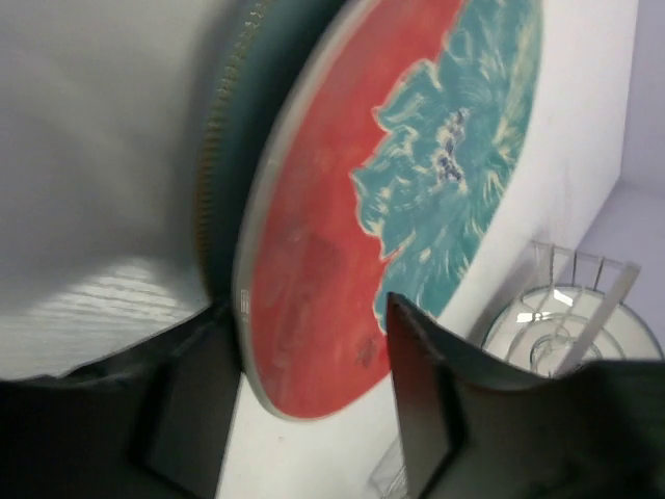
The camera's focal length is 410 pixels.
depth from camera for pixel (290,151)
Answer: 11.6 cm
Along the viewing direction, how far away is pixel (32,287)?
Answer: 11.7 cm
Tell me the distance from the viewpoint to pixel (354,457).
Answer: 40.4 cm
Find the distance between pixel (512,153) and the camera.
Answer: 25.8 cm
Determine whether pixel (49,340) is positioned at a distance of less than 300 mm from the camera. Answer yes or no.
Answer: Yes
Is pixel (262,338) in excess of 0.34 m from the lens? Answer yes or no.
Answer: No
